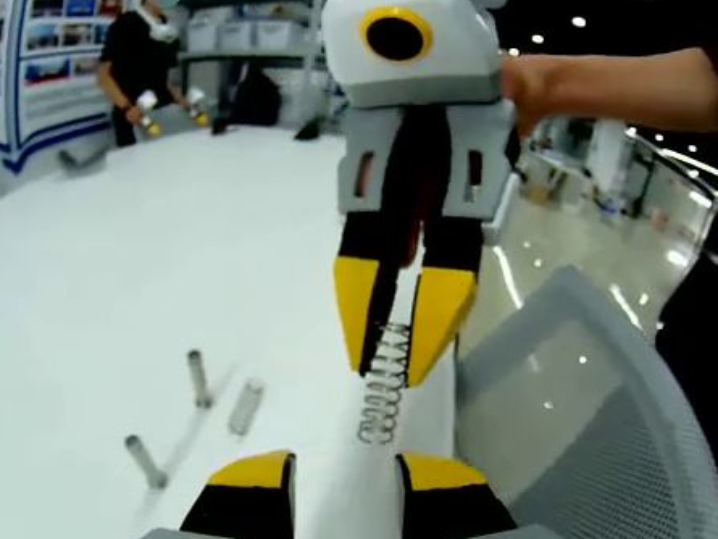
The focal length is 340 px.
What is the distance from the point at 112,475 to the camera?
0.168 metres

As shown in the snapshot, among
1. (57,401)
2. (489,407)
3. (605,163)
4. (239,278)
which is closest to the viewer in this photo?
(57,401)

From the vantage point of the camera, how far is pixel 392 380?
13.4 cm

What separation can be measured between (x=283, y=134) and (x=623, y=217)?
6099mm

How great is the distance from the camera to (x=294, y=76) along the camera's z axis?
2148mm

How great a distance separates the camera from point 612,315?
0.714ft

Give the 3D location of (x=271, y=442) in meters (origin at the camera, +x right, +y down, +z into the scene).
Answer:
(-0.066, 0.134, 0.234)

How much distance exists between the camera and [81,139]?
169.0 centimetres

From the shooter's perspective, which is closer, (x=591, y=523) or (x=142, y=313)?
(x=591, y=523)

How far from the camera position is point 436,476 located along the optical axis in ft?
0.270

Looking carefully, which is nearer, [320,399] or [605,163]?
[320,399]

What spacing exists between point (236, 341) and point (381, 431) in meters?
0.232

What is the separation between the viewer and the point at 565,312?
10.43 inches

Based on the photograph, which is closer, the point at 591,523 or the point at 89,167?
the point at 591,523

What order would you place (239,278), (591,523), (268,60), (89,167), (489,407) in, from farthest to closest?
(268,60)
(89,167)
(239,278)
(489,407)
(591,523)

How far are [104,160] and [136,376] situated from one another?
0.900 meters

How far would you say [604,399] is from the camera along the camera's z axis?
20.0 cm

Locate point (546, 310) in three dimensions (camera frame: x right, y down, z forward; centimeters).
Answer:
(17.5, 3.5, 28.4)

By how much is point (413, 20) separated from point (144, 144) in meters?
1.410

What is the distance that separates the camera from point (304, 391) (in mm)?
286

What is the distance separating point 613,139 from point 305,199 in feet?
20.447

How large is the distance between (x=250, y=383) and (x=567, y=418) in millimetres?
275

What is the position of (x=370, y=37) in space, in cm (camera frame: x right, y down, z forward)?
(0.6, -9.1, 11.2)
